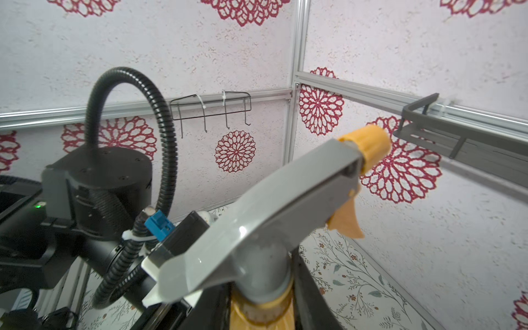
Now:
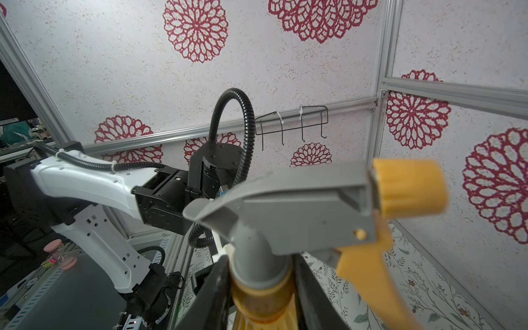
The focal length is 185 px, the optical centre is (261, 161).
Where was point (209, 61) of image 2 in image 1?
[97, 16]
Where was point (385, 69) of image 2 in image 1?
[298, 64]
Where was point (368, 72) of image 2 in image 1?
[284, 64]
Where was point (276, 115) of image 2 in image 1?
[196, 98]
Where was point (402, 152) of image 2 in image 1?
[311, 138]
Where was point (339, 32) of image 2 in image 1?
[258, 19]
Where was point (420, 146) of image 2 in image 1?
[324, 132]
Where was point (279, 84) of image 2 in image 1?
[198, 64]
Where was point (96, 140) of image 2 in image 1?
out of view
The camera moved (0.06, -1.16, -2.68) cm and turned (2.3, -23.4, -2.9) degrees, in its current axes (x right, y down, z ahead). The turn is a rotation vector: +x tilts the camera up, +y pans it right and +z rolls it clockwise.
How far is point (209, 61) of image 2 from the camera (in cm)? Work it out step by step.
In image 1: (97, 16)
Lens distortion: small, but non-square pixels can throw off triangulation
Depth: about 54.6 cm
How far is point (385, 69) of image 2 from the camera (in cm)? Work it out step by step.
In image 1: (298, 64)
Lens distortion: small, but non-square pixels can throw off triangulation
Depth: about 58.2 cm
